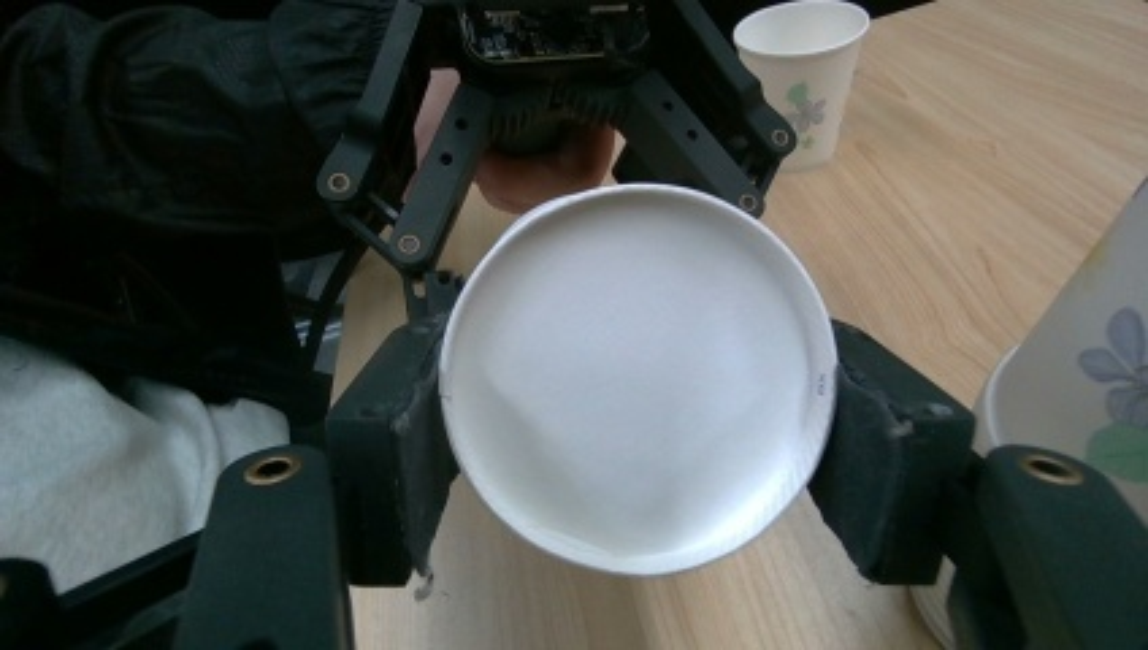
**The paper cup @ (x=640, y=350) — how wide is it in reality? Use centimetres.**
5.4 centimetres.

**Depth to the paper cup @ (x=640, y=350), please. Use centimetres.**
8.4 centimetres.

